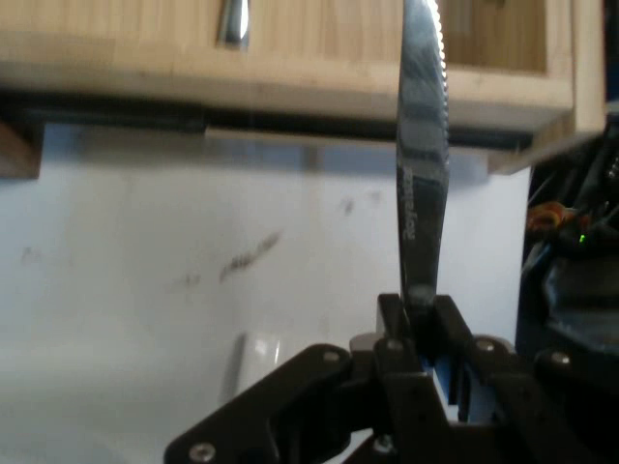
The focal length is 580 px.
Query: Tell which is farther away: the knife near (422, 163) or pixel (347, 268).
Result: pixel (347, 268)
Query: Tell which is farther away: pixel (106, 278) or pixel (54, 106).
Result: pixel (106, 278)
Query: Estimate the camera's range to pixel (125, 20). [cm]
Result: 37.4
